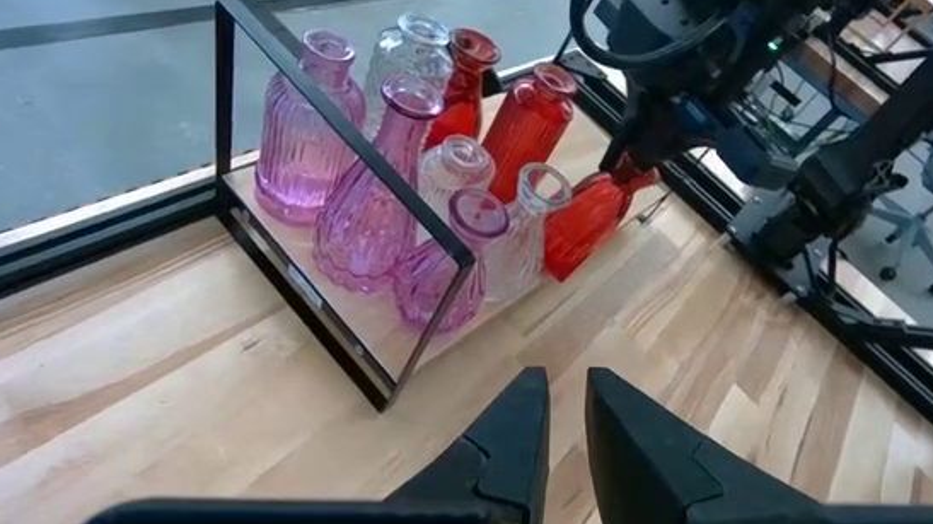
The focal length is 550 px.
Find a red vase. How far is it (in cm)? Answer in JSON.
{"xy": [527, 128], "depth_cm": 40.9}
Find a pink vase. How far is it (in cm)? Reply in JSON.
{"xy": [425, 273], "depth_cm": 34.0}
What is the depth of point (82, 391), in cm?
32.0
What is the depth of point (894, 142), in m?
0.538
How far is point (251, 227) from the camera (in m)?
0.399
